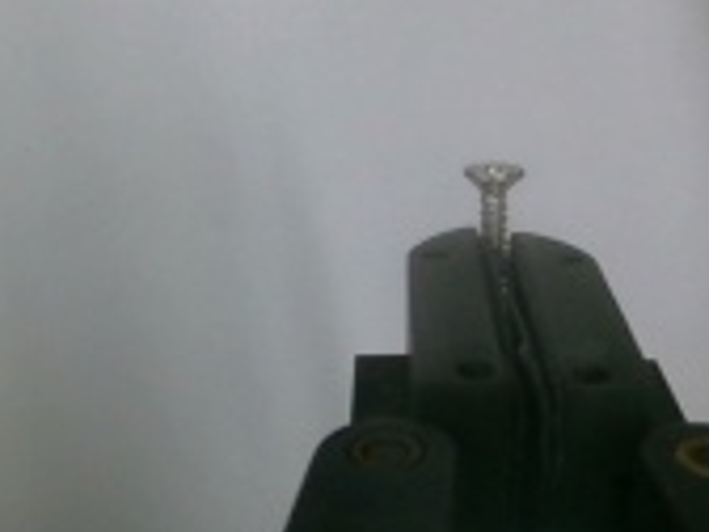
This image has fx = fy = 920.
depth to the spot at pixel column 677, row 513 - 6 cm
the spot at pixel column 61, row 373 depth value - 26 cm
the spot at pixel column 149, row 521 depth estimate - 25 cm
the spot at pixel column 56, row 365 observed depth - 26 cm
the spot at pixel column 690, row 35 camera range - 25 cm
the spot at pixel column 398, row 69 depth value - 25 cm
